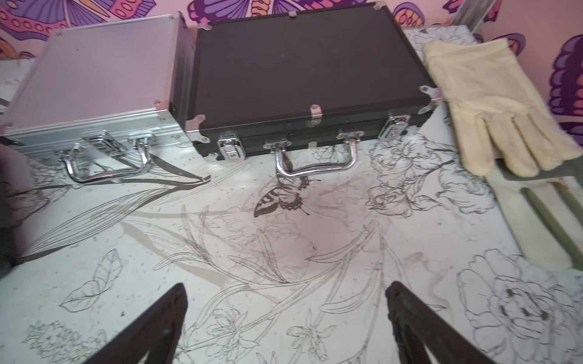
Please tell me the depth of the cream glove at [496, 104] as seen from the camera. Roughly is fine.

11 in

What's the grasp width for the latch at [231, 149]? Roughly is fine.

1 in

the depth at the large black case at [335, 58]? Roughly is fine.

11 in

